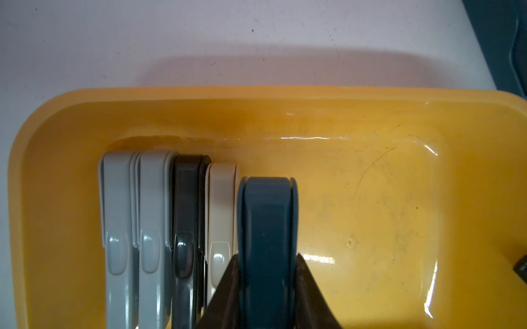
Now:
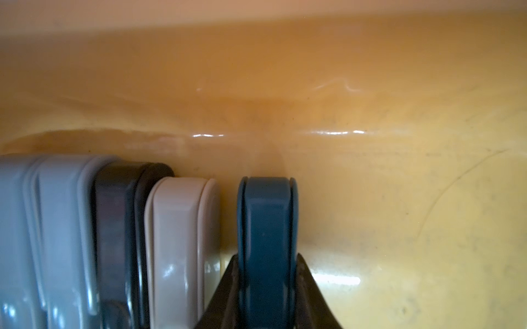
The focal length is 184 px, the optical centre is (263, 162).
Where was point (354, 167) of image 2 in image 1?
[317, 157]
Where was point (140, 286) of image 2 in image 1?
[202, 220]
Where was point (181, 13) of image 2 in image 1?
[219, 70]
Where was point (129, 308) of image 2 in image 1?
[196, 232]
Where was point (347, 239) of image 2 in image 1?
[315, 200]
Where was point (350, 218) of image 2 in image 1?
[316, 187]
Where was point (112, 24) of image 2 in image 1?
[177, 75]
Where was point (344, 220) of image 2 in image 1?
[313, 189]
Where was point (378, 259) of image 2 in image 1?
[333, 211]
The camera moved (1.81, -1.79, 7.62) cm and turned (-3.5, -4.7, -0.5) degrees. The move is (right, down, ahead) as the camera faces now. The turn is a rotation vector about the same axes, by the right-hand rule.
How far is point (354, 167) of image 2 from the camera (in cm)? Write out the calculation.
Same point in image 1: (317, 157)
Lens distortion: small
Corrected for the turn = (317, 157) rotated by (3.5, 4.7, 0.5) degrees = (334, 146)
Shift in y = 146 - 167 = -21 px
Pixels from centre = 146 - 162 = -16 px
Depth = (focal length * move down - pixels from centre * move ahead) / shift = (184 * (-1.79) - (-16) * 7.62) / (-21) = (-329.36 - (-121.92)) / (-21) = -207.44 / (-21) = 9.9 cm
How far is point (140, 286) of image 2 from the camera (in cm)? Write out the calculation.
Same point in image 1: (202, 220)
Lens distortion: small, but non-square pixels can throw off triangulation
Depth ≈ 8.5 cm
